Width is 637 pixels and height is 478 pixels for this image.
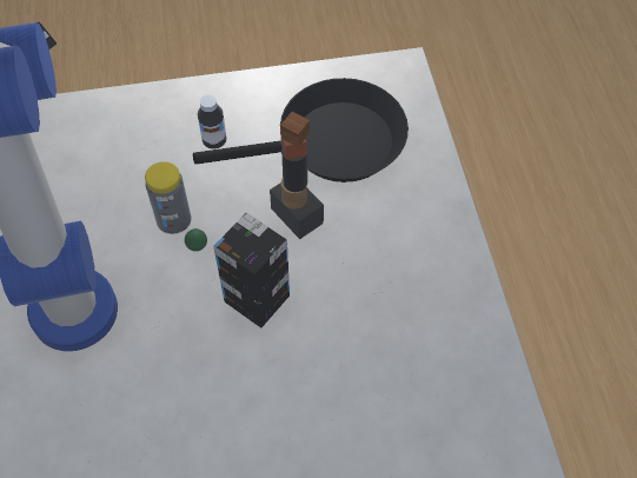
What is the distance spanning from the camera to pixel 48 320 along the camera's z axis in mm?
1338

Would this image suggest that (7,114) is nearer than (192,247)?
Yes

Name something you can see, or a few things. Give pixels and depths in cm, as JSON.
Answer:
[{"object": "block", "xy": [300, 216], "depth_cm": 141.7}, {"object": "box", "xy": [253, 269], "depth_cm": 121.8}, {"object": "bottle", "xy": [211, 123], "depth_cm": 150.1}, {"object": "cube", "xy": [294, 128], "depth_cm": 126.0}]

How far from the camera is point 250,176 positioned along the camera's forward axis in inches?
60.40

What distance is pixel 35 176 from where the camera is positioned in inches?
43.15

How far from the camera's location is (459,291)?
55.57 inches

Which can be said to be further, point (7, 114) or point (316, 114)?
point (316, 114)

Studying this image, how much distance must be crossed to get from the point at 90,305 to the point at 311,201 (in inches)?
16.08

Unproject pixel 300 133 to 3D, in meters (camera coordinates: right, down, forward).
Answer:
(-0.027, -0.161, 1.263)

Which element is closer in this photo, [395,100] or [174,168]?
[174,168]

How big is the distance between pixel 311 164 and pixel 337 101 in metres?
0.159

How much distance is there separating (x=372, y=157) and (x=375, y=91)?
0.454ft

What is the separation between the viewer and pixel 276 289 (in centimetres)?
132.6

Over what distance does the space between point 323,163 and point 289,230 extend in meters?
0.158

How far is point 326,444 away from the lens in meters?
1.272

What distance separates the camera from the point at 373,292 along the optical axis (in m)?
1.409

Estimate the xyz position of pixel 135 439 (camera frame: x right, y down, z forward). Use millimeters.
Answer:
(-282, 310, 1273)

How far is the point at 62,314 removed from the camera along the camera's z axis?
1.298m
